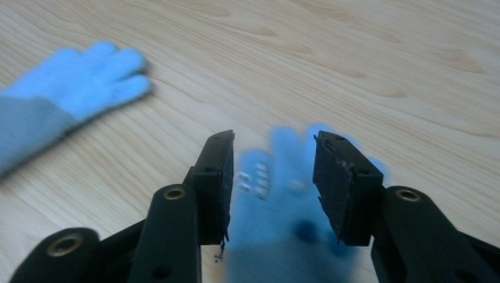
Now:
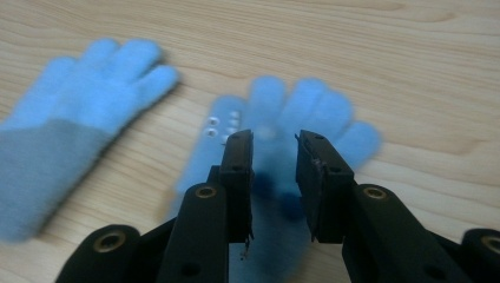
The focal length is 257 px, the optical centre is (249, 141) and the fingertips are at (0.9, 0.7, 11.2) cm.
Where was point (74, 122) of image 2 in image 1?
[54, 103]
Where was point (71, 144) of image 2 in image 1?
[43, 119]
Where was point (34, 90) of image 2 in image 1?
[38, 69]
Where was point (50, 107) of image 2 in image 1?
[41, 87]
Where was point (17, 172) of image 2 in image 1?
out of view
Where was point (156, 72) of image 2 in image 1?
[133, 80]
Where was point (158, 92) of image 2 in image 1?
[129, 97]
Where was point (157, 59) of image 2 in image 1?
[139, 69]
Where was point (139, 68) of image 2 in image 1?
[122, 73]
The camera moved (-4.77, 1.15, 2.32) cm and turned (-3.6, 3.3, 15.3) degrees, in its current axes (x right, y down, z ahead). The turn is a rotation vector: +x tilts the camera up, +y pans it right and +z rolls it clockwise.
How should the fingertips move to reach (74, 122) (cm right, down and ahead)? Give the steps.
Same point in image 1: (54, 103)
Lens distortion: small
With the camera's turn undone = (54, 103) rotated by (3.6, -3.3, -15.3) degrees = (23, 142)
Shift in x = 23 − 74 = -51 px
Pixels from centre = 23 − 249 = -226 px
Depth = (focal length × move right − pixels from centre × move ahead) ÷ shift = (257 × (-4.77) − (-226) × 2.32) ÷ (-51) = (-1225.89 − (-524.32)) ÷ (-51) = -701.57 ÷ (-51) = 13.8 cm
Right of the camera = (x − centre x) × depth ÷ focal length = (74 − 249) × 13.8 ÷ 257 = -9.4 cm
Down from the camera = (y − centre y) × depth ÷ focal length = (122 − 141) × 13.8 ÷ 257 = -1.0 cm
Offset = (right, down, depth) − fingertips = (-9.4, -1.0, 13.8) − (0.9, 0.7, 11.2) = (-10.3, -1.7, 2.6) cm
Between the fingers? no
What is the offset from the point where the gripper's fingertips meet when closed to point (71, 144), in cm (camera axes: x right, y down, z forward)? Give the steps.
Same point in image 1: (43, 119)
Lens distortion: small
With the camera's turn undone = (43, 119) rotated by (3.6, -3.3, -15.3) degrees = (17, 162)
Shift in x = 17 − 71 = -54 px
Pixels from centre = 17 − 249 = -232 px
Depth = (focal length × move right − pixels from centre × move ahead) ÷ shift = (257 × (-4.77) − (-232) × 2.32) ÷ (-54) = (-1225.89 − (-538.24)) ÷ (-54) = -687.65 ÷ (-54) = 12.7 cm
Right of the camera = (x − centre x) × depth ÷ focal length = (71 − 249) × 12.7 ÷ 257 = -8.8 cm
Down from the camera = (y − centre y) × depth ÷ focal length = (144 − 141) × 12.7 ÷ 257 = 0.1 cm
Offset = (right, down, depth) − fingertips = (-8.8, 0.1, 12.7) − (0.9, 0.7, 11.2) = (-9.7, -0.6, 1.5) cm
Between the fingers? no
